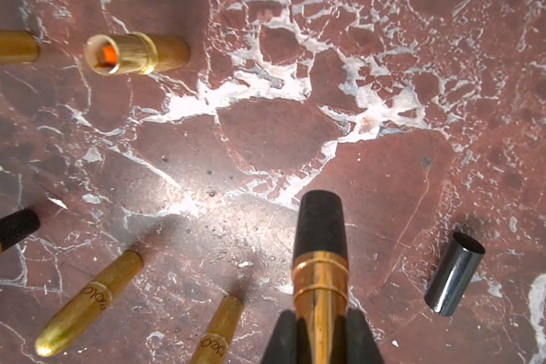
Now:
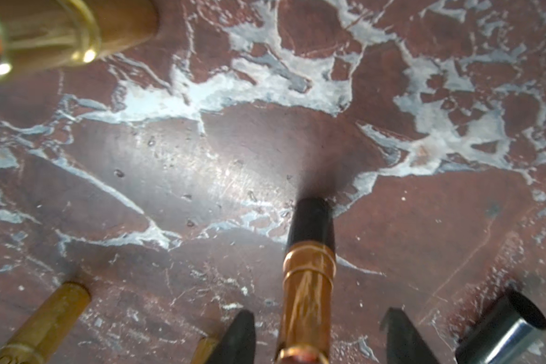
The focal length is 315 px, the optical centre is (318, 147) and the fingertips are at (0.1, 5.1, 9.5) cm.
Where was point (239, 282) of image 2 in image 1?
[249, 241]
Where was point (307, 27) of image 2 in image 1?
[277, 46]
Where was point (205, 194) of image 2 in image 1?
[221, 169]
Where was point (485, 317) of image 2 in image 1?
[442, 259]
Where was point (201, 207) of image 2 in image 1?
[219, 179]
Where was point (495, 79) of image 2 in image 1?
[403, 65]
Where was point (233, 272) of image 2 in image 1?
[244, 233]
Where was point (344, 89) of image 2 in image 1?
[305, 83]
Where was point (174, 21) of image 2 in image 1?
[198, 52]
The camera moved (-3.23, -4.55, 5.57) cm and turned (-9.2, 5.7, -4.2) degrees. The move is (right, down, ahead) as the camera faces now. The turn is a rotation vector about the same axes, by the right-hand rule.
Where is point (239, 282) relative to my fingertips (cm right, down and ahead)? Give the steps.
Same point in image 1: (249, 241)
Lens distortion: small
Without the rotation = (249, 241) rotated by (9.2, -5.7, 4.2) degrees = (213, 183)
Parallax in y = 183 - 282 = -99 px
Pixels from centre = 183 - 147 = 36 px
Depth = (focal length × move down - pixels from centre × move ahead) / parallax = (315 × (-4.55) - 36 × 5.57) / (-99) = (-1433.25 - 200.52) / (-99) = -1633.77 / (-99) = 16.5 cm
Right of the camera ≈ -4.1 cm
Down from the camera ≈ 6.6 cm
From the fingertips = (right, down, depth) - fingertips = (-4.1, 6.6, 16.5) - (0.1, 5.1, 9.5) = (-4.2, 1.5, 7.0) cm
Would closing now pinch that exact spot? no
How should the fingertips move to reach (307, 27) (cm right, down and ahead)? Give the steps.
Same point in image 1: (277, 46)
Lens distortion: small
Without the rotation = (277, 46) rotated by (9.2, -5.7, 4.2) degrees = (251, -20)
Parallax in x = 251 - 307 = -56 px
Pixels from centre = 251 - 318 = -67 px
Depth = (focal length × move right - pixels from centre × move ahead) / parallax = (315 × (-3.23) - (-67) × 5.57) / (-56) = (-1017.45 - (-373.19)) / (-56) = -644.26 / (-56) = 11.5 cm
Right of the camera ≈ -0.4 cm
Down from the camera ≈ -4.1 cm
From the fingertips = (right, down, depth) - fingertips = (-0.4, -4.1, 11.5) - (0.1, 5.1, 9.5) = (-0.5, -9.2, 2.0) cm
Would closing now pinch that exact spot? no
